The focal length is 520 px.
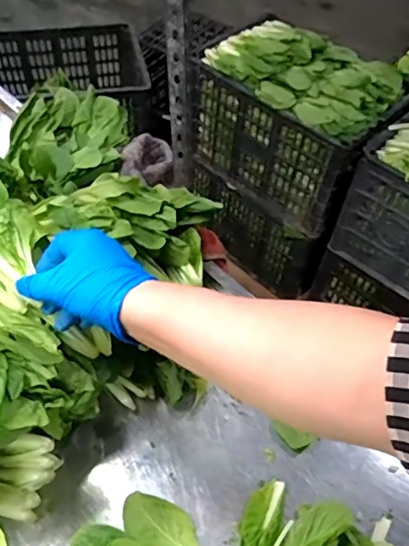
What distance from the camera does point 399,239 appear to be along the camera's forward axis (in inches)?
45.59

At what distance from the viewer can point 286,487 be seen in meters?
0.557

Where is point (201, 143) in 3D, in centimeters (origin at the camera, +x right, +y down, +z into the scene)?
(-0.7, -34.9, 142.3)

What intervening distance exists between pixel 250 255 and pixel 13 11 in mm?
1793

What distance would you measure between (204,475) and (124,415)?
0.117 metres

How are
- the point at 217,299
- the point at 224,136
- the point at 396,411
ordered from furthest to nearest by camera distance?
the point at 224,136, the point at 217,299, the point at 396,411

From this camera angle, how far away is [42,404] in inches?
16.96

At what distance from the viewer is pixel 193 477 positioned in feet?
1.834

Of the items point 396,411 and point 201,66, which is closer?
point 396,411

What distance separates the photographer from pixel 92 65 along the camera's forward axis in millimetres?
1677

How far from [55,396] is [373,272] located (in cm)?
98.4

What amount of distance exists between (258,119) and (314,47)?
0.216 meters

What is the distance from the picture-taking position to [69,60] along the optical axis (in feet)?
5.380

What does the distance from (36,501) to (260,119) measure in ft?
3.220

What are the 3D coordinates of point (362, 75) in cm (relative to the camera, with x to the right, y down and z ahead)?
(34.9, -43.3, 117.3)

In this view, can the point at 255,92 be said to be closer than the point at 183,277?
No

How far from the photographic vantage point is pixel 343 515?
0.506 metres

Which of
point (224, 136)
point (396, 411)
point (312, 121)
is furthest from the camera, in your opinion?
point (224, 136)

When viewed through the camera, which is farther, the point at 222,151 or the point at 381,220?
the point at 222,151

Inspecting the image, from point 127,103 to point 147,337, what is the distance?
1.259 metres

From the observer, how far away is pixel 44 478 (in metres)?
0.508

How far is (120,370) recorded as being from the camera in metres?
0.563

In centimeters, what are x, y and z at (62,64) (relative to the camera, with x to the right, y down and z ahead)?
(-44.2, -64.4, 163.9)
